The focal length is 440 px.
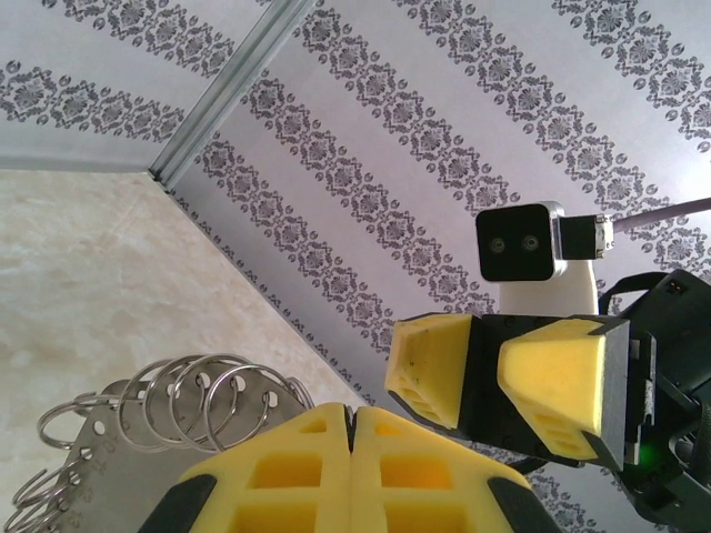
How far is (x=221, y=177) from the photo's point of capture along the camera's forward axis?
29.64 inches

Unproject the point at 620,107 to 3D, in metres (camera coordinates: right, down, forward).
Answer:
(0.374, -0.224, 0.593)

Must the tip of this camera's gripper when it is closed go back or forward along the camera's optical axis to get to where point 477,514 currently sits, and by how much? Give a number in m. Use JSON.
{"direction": "back", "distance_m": 0.038}

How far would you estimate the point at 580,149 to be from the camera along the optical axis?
2.014 feet

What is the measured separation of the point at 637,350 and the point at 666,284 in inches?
3.56

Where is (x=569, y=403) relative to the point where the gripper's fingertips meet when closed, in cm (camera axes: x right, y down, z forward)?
(7.4, 1.1, 5.4)

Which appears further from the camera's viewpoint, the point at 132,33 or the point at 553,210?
the point at 132,33

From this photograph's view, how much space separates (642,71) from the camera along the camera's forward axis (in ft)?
1.901

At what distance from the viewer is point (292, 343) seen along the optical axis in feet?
2.087

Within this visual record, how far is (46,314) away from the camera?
0.376m

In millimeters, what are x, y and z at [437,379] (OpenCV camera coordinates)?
(41, 50, 200)

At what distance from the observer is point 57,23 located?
43.3cm

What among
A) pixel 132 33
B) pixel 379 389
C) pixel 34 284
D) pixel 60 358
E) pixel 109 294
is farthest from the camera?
pixel 379 389

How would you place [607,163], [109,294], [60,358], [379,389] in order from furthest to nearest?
[379,389] > [607,163] > [109,294] > [60,358]

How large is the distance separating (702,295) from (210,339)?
1.495 feet

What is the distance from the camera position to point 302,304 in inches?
29.80

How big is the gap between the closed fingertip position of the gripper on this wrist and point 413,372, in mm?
97

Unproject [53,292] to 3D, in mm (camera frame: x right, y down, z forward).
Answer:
(-271, 21, 398)

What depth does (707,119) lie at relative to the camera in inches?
22.55

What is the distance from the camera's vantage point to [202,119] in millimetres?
721

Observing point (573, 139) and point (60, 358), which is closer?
point (60, 358)

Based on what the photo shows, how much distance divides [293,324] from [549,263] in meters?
0.586

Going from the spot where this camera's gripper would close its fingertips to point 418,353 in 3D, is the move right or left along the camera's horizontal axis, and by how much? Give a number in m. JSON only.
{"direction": "right", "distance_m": 0.029}

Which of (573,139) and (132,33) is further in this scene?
(573,139)

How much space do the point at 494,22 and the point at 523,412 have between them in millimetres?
621

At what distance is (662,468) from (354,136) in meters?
0.569

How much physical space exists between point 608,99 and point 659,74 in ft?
0.214
